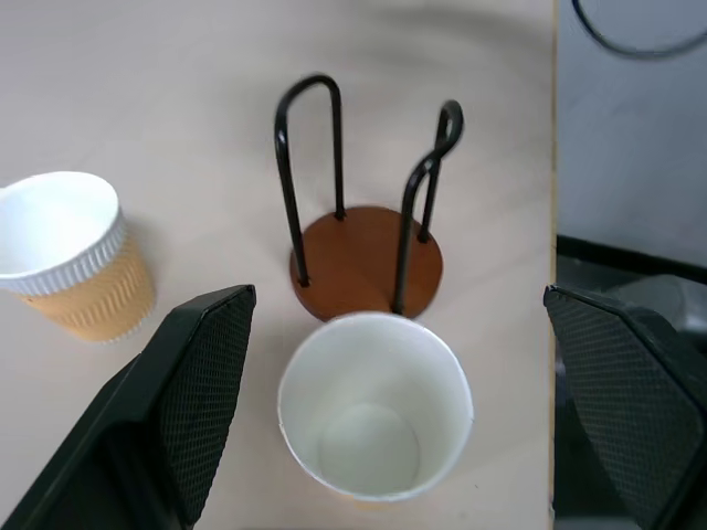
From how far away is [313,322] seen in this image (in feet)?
0.938

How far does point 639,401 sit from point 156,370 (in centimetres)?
7.7

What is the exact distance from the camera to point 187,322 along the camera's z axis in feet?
0.244

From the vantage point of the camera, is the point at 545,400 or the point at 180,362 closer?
the point at 180,362

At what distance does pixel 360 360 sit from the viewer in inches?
8.05

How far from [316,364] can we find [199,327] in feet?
0.405

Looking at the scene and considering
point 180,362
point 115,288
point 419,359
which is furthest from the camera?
point 115,288

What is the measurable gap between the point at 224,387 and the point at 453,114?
17.0 centimetres

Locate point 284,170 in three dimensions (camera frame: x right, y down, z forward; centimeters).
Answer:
(-3.5, -4.8, 21.8)

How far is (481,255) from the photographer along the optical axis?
0.314 metres

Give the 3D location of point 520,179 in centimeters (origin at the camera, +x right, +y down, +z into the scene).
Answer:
(13.9, -7.3, 36.0)

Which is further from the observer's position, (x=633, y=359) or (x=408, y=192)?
(x=408, y=192)

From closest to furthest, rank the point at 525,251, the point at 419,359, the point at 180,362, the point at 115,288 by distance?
the point at 180,362 → the point at 419,359 → the point at 115,288 → the point at 525,251

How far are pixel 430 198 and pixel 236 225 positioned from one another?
151 millimetres

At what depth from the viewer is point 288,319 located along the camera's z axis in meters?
0.287

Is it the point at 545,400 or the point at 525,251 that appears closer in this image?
the point at 545,400

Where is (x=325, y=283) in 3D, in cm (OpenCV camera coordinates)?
(-1.9, 1.1, 29.4)

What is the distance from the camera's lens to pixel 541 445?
0.238 metres

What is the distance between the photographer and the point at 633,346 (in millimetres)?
72

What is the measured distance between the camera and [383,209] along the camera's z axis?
1.091 ft

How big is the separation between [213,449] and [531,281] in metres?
0.269

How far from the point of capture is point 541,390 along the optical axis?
10.06 inches
